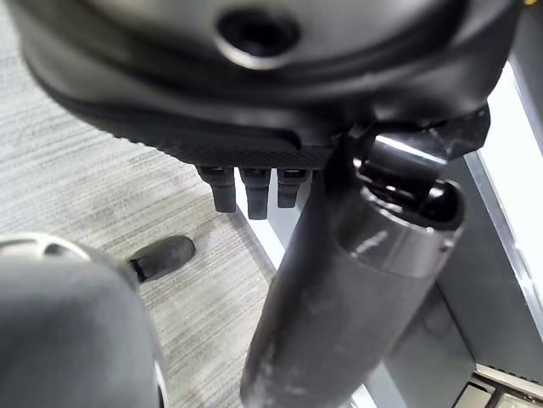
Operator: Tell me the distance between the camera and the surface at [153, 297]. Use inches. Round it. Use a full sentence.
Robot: Looking through the camera, the surface at [153, 297] is about 21 inches away.
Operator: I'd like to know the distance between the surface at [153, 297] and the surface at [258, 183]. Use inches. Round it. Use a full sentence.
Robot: Measured in 3D, the distance from the surface at [153, 297] to the surface at [258, 183] is 20 inches.
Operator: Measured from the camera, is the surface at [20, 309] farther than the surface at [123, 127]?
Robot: Yes
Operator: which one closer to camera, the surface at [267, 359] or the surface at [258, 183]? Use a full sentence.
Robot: Between the surface at [267, 359] and the surface at [258, 183], the one more in the foreground is the surface at [267, 359].
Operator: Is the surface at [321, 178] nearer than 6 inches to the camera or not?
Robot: Yes
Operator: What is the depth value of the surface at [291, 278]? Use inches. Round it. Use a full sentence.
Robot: The photo places the surface at [291, 278] at a depth of 3 inches.
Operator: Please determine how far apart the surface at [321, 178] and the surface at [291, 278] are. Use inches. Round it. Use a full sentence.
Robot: The direct distance between the surface at [321, 178] and the surface at [291, 278] works out to 1 inch.
